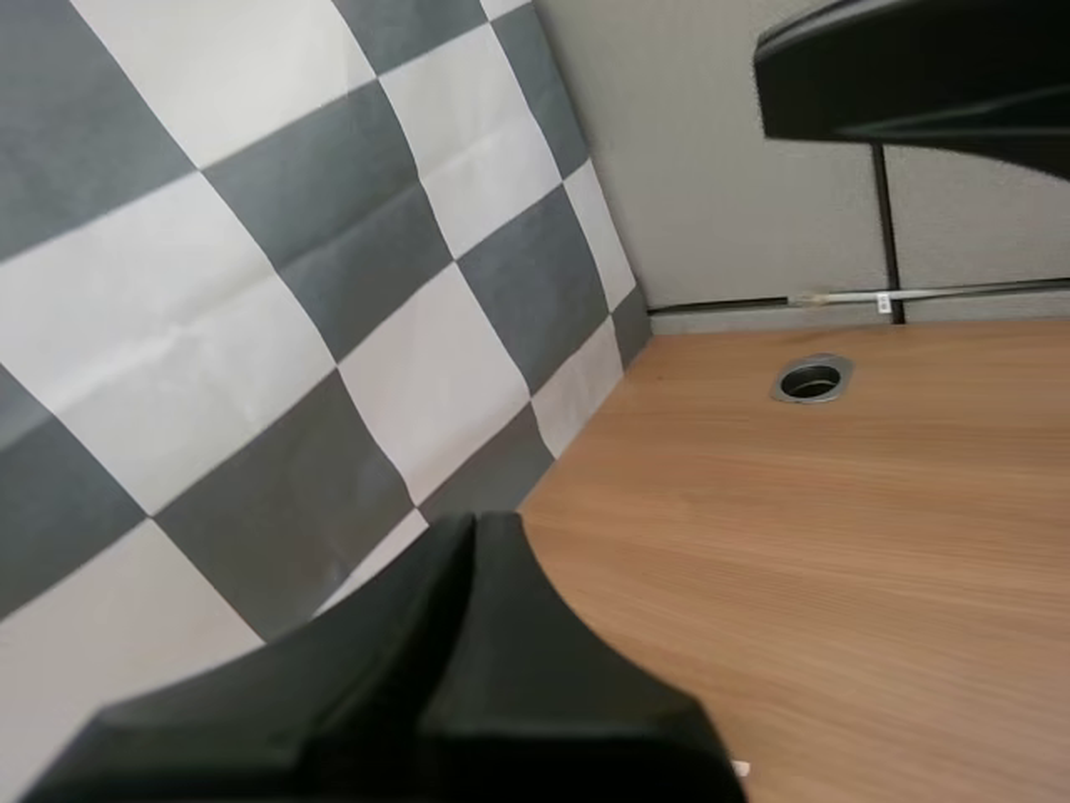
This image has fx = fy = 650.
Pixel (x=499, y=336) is 16 cm above the table.
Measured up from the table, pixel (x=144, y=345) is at 32 cm.
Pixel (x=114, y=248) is 37 cm above the table.
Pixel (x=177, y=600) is 18 cm above the table.
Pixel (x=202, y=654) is 13 cm above the table.
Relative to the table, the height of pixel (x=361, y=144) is 36 cm.
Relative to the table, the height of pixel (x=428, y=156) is 33 cm.
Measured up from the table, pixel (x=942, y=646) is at 0 cm.
